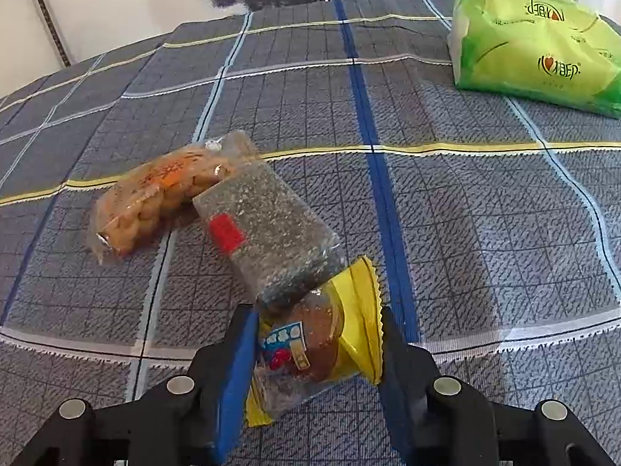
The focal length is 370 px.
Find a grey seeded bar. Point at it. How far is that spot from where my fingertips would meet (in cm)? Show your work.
Where the fingertips would meet: at (315, 321), depth ≈ 12.9 cm
Grey seeded bar: at (271, 234), depth ≈ 13.2 cm
Forward = object depth − fingertip depth = 13.2 − 12.9 = 0.3 cm
Right of the fingertips ≈ -1.5 cm
Down from the fingertips ≈ -3.1 cm
Straight-line distance = √(forward² + right² + down²) = √(0.3² + (-1.5)² + (-3.1)²) = 3.5 cm
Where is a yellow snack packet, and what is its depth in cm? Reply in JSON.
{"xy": [310, 348], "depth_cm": 10.2}
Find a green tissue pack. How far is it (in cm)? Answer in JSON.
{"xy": [541, 52], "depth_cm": 18.1}
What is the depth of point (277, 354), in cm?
10.4
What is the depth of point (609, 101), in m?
0.18
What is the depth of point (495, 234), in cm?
14.7
